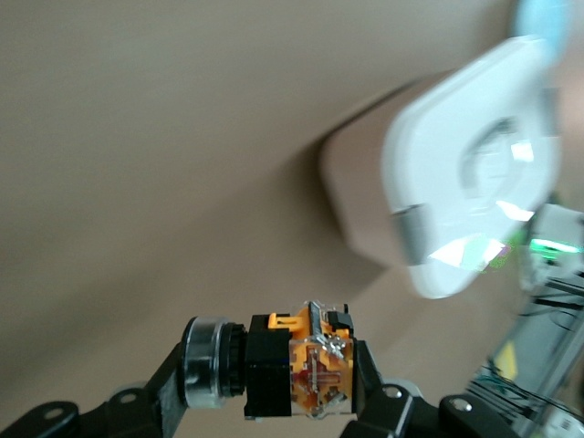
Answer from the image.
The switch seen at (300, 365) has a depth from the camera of 13.2 cm.
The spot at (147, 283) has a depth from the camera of 37.8 cm.
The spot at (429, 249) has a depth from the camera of 38.4 cm.
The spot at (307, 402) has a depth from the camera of 13.3 cm.
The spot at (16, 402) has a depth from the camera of 32.9 cm.
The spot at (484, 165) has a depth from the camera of 42.0 cm.
